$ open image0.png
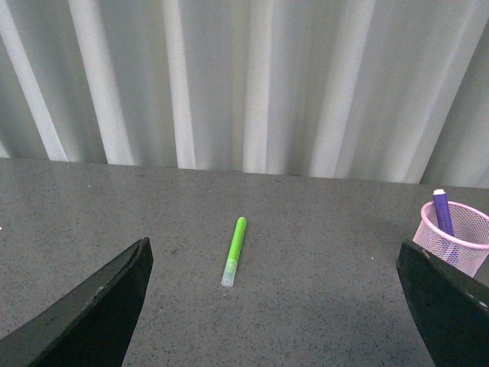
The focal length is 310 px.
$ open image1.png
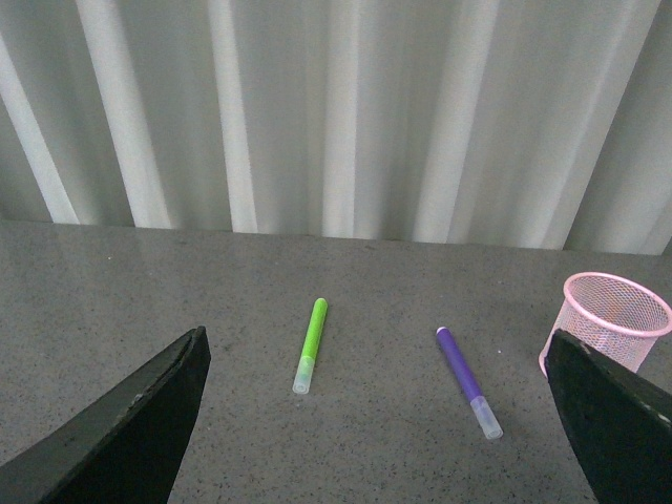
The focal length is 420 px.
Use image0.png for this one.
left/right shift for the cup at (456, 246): 9.6 inches to the right
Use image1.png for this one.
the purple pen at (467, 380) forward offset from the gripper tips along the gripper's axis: 8.5 inches
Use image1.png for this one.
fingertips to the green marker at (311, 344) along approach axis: 10.3 inches
